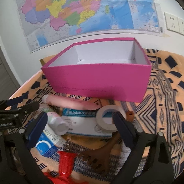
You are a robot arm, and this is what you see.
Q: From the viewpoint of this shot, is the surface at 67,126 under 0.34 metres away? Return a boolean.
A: True
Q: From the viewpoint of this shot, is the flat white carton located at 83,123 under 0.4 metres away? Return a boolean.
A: True
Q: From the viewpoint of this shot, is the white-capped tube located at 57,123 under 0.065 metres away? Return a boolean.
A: False
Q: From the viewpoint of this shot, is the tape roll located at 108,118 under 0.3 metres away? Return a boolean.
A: True
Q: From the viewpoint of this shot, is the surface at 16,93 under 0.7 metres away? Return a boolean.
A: True
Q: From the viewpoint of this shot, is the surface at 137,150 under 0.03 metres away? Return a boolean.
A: False
